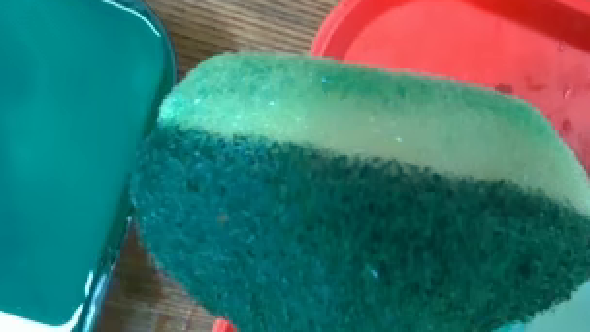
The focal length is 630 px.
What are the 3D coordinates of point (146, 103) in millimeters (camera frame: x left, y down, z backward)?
(50, -21, -221)

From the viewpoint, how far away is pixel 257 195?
7.1 centimetres

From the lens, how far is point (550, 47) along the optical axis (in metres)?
0.22

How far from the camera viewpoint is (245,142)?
0.232ft

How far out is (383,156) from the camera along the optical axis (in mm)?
70

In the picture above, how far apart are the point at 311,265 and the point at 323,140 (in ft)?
0.05

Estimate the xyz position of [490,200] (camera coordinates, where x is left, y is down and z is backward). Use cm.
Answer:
(-2.2, 0.4, -6.9)

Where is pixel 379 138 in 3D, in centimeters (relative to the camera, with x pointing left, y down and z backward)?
(-1.0, -0.3, -7.1)

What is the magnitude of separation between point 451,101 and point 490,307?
2.5 cm

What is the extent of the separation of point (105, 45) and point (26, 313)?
104 mm

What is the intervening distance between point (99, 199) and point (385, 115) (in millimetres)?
176

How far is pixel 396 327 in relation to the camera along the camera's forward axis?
0.236ft

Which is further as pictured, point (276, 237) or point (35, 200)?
point (35, 200)

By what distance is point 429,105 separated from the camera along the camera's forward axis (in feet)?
0.24

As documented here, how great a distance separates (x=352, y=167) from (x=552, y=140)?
26mm

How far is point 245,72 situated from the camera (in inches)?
3.01

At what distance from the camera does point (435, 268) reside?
70 mm

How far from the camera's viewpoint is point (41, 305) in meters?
0.24

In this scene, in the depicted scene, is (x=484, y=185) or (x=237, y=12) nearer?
(x=484, y=185)
